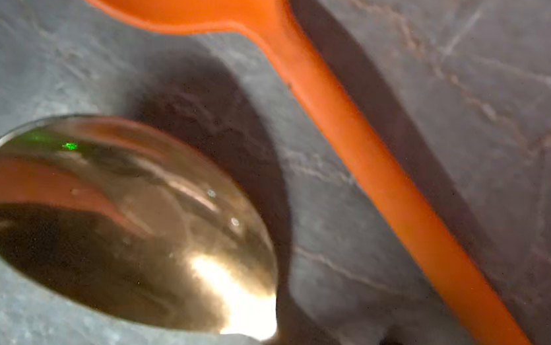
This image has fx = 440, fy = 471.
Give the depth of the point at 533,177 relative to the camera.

8.1cm

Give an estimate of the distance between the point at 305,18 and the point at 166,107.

3.1cm

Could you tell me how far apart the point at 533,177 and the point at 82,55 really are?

8.9cm

